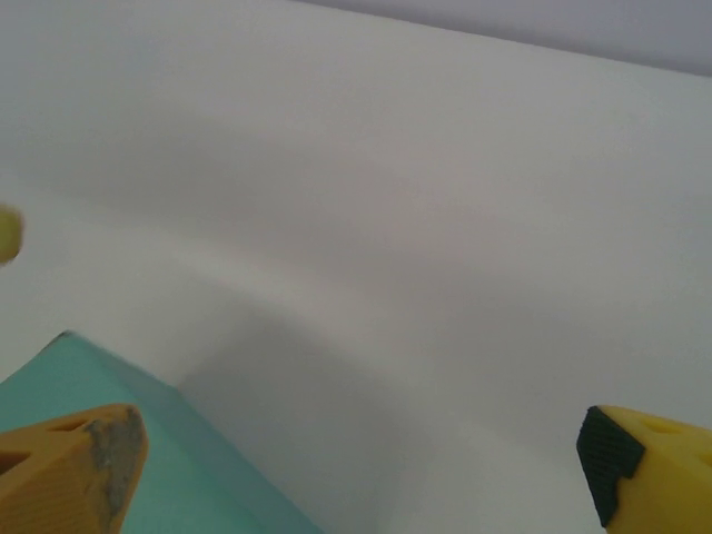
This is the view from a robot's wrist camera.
I want to know how far point x=296, y=428 is from the camera.

0.251 meters.

How much farther than point x=365, y=423 is point x=511, y=205 from the camera?

0.068 meters.

For this photo, is point x=233, y=104 or point x=116, y=257 closer to the camera?

Point x=116, y=257.

How far away does point x=365, y=474 sit from the point where this was shot?

0.236 meters.

